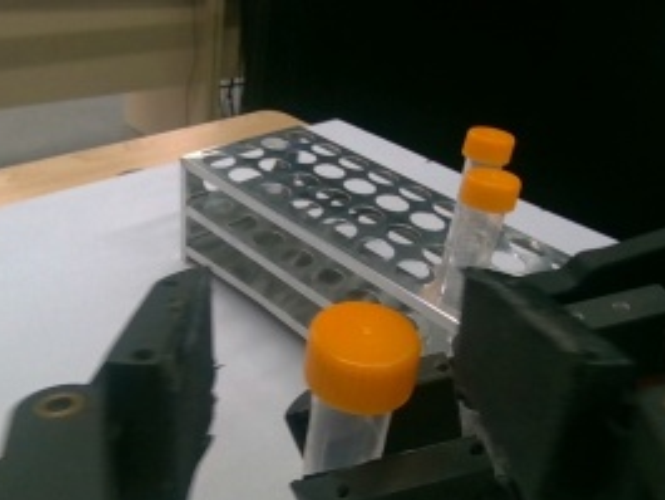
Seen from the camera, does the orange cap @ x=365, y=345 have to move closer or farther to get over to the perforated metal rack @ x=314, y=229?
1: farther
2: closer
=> 1: farther
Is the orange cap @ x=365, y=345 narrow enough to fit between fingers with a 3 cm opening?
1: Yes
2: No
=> 1: Yes
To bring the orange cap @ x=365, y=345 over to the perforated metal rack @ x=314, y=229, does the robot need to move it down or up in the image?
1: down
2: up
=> 2: up
